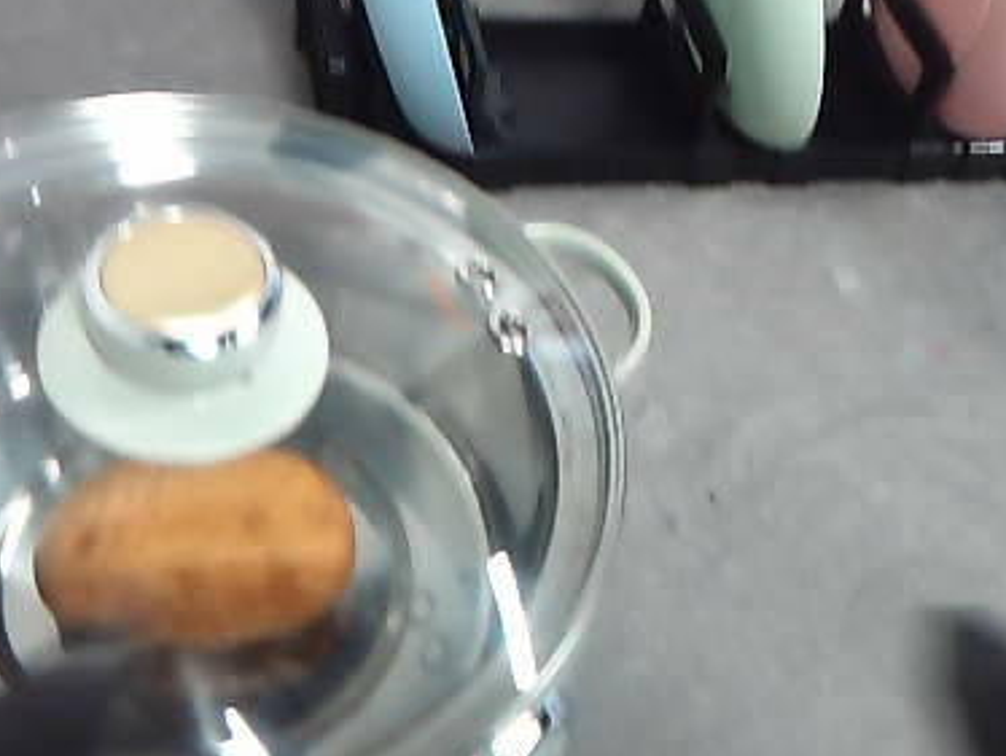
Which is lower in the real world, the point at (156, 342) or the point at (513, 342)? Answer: point at (513, 342)
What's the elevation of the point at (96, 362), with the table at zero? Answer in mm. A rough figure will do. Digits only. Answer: 174
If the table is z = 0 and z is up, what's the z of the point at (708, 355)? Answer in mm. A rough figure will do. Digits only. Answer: 0
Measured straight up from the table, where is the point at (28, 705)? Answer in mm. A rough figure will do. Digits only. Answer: 326
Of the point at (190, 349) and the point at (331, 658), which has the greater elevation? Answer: point at (190, 349)
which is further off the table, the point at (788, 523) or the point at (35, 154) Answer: point at (35, 154)
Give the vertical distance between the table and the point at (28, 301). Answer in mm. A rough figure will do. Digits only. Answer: 98
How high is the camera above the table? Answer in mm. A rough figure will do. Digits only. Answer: 424
